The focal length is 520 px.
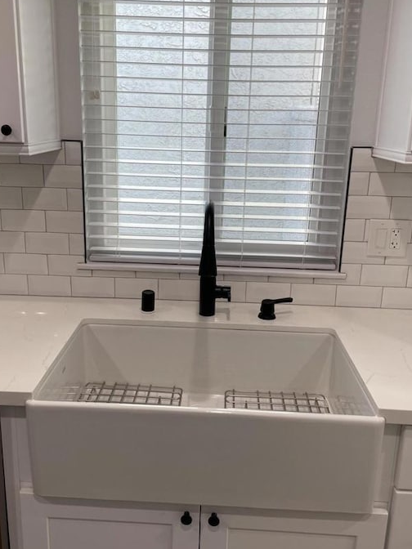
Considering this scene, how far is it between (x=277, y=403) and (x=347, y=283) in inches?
18.7

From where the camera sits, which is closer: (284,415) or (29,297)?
(284,415)

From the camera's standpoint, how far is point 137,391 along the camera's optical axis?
1.63m

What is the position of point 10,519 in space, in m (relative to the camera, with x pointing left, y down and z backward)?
(0.49, 0.61, -1.31)

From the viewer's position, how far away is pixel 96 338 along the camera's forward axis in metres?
1.65

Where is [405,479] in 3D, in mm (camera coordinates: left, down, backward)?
(-464, 477, -1223)

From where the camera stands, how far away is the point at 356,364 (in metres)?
1.38

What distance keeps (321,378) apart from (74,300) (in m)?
0.86

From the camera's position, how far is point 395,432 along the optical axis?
1204 millimetres

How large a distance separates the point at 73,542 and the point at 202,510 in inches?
13.4

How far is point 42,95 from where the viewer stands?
1.47m

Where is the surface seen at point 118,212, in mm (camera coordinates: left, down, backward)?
(298, -212, -1742)

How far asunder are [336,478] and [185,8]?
1.38 meters

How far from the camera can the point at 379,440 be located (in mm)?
1157

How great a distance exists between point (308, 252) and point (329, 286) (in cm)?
13

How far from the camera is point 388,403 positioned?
118 centimetres

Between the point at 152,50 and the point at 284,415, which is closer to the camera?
the point at 284,415

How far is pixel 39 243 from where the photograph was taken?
1749mm

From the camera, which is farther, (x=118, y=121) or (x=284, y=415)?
(x=118, y=121)

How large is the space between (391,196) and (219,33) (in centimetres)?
75

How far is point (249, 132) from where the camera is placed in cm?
166
